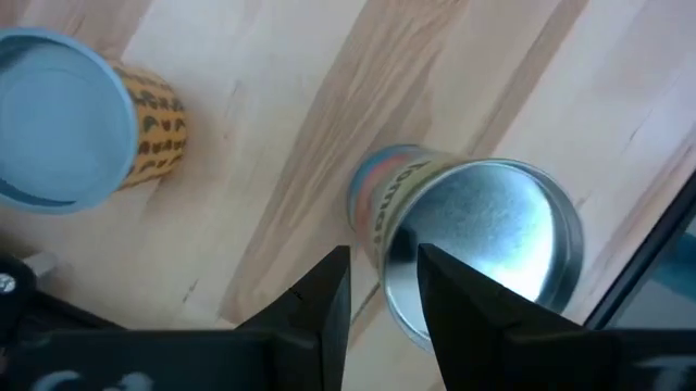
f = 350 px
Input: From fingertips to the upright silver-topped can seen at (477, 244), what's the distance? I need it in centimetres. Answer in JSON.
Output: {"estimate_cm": 3.4}
